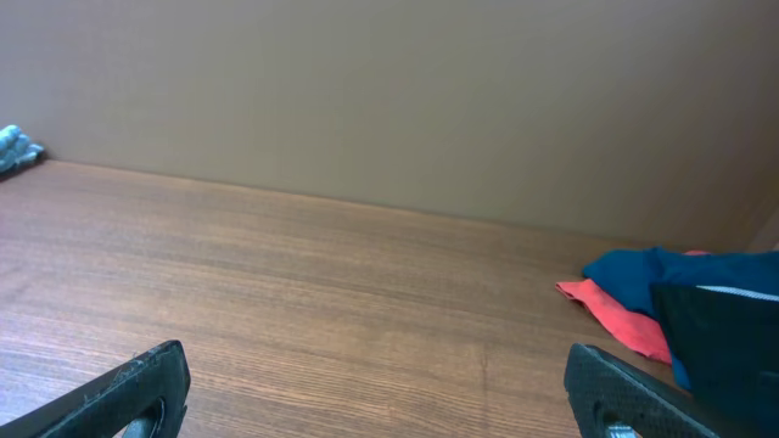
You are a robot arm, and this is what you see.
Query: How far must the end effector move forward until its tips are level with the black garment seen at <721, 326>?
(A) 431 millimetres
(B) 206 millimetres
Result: (B)
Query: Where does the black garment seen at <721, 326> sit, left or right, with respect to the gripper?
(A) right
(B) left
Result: (A)
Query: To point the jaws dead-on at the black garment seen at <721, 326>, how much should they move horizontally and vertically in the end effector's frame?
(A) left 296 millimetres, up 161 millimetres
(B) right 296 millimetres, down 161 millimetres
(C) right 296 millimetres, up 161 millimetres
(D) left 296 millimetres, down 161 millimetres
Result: (B)
